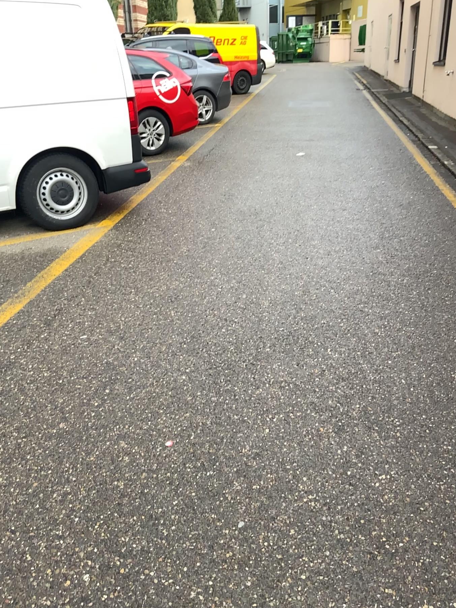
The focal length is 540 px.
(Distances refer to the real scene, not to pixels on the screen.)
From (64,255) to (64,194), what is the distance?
69 centimetres

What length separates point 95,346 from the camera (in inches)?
118

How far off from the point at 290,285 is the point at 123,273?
123cm

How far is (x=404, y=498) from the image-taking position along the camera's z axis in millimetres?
1968

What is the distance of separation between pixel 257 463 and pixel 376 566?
0.60 metres

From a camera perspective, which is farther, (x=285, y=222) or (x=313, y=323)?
(x=285, y=222)

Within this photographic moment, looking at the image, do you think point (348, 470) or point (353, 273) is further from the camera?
point (353, 273)

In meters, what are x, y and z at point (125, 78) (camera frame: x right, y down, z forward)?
(-0.90, -2.00, 4.77)

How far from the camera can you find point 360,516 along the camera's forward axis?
1.90 metres

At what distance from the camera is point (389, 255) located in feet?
13.8

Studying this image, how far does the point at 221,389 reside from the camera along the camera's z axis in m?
2.62

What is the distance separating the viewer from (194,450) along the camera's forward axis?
223cm

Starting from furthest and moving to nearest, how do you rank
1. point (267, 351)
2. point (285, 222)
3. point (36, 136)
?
1. point (285, 222)
2. point (36, 136)
3. point (267, 351)

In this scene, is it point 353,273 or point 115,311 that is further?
point 353,273

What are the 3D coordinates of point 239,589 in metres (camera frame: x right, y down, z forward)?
(0.04, 0.88, 1.65)

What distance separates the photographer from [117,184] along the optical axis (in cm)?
500

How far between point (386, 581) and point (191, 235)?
11.2 ft

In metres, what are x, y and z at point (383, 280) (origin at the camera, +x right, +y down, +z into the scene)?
(1.10, -0.16, 3.80)

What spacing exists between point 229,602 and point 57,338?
188 centimetres

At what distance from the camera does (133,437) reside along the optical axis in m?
2.30

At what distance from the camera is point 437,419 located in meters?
2.38

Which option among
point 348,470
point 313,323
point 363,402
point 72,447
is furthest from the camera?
point 313,323

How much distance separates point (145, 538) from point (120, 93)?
13.1ft
